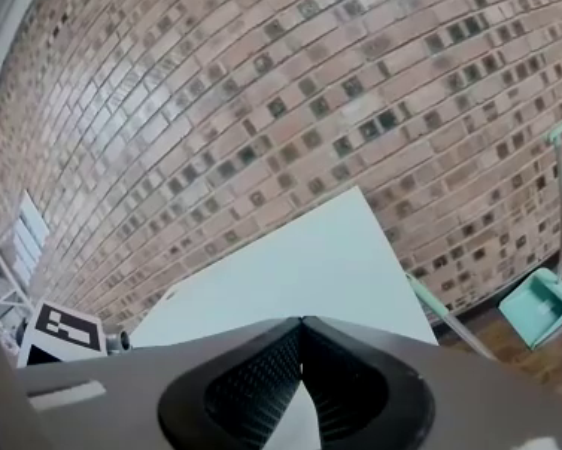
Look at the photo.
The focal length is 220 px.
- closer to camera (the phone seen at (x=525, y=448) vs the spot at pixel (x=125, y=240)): Phone not found.
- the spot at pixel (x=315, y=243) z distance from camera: 441 mm.
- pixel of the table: (x=282, y=271)
